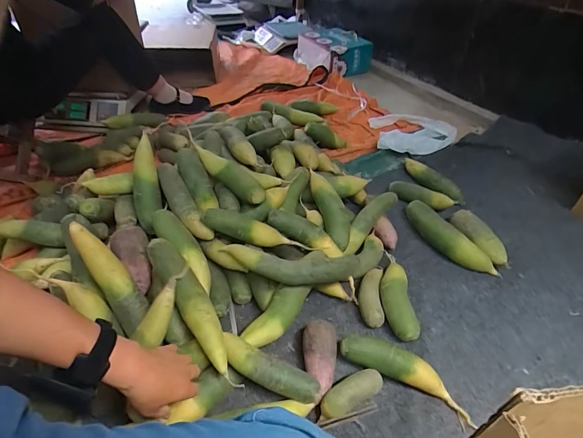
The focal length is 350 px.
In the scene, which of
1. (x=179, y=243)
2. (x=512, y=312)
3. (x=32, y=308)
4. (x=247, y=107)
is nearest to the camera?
(x=32, y=308)

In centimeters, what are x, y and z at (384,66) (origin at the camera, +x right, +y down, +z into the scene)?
(51.6, -84.4, 194.1)

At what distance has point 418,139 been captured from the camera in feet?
4.09

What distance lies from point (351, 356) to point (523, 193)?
83.0 cm

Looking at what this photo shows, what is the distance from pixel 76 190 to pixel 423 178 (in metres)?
0.98

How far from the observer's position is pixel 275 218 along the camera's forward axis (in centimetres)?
83.3

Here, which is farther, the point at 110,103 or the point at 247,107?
the point at 247,107

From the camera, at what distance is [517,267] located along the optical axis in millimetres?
875

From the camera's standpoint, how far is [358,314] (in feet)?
2.52

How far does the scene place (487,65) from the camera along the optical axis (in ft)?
5.46

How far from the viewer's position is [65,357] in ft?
1.17

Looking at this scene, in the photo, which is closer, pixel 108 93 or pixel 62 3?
pixel 62 3

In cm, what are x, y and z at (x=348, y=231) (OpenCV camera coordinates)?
(13.6, 3.0, 84.4)

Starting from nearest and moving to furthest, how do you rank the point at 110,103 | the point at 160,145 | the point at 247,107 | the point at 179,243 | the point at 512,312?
the point at 179,243 → the point at 512,312 → the point at 160,145 → the point at 110,103 → the point at 247,107

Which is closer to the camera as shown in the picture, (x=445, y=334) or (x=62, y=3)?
(x=445, y=334)

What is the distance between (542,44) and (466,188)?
40.99 inches

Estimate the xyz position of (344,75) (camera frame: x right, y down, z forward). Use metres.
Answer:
(0.294, -0.796, 1.947)

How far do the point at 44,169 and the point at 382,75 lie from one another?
1.66 meters

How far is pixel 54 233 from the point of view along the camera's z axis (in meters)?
0.77

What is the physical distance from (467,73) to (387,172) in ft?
2.95

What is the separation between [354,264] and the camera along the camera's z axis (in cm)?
75.5

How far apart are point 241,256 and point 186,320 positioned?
0.17 meters

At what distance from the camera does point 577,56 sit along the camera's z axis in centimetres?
161.6
